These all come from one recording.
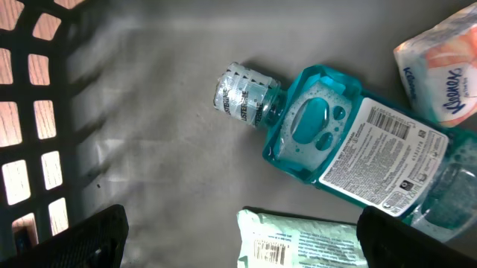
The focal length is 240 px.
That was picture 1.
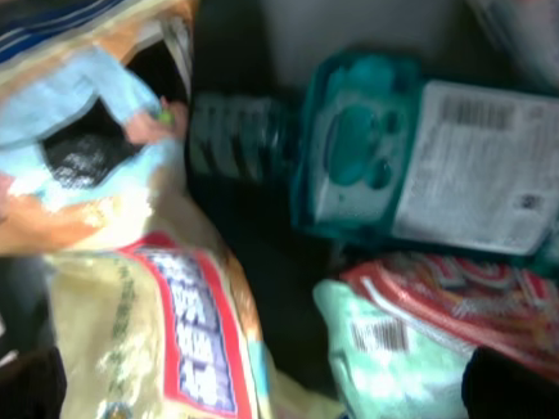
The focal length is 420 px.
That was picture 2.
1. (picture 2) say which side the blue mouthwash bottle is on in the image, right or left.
right
